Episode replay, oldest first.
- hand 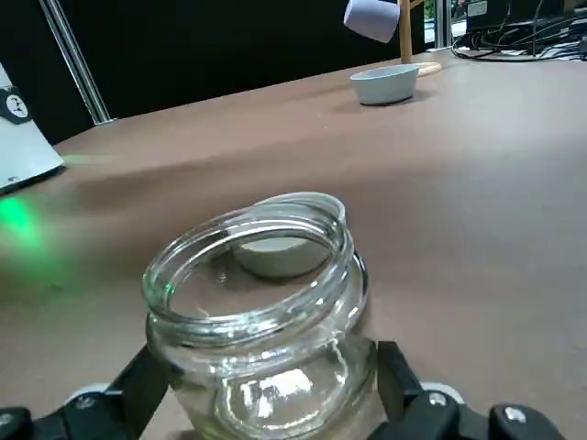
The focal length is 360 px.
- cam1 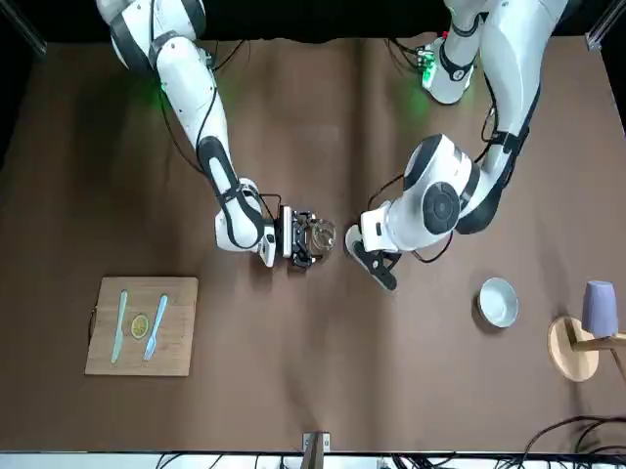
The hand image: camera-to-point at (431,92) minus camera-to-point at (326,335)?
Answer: 18.9 inches
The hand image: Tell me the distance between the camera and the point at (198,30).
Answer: 43.1 inches
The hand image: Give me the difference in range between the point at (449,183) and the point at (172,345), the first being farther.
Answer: 6.4 inches
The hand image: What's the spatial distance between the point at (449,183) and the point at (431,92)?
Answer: 15.4 inches
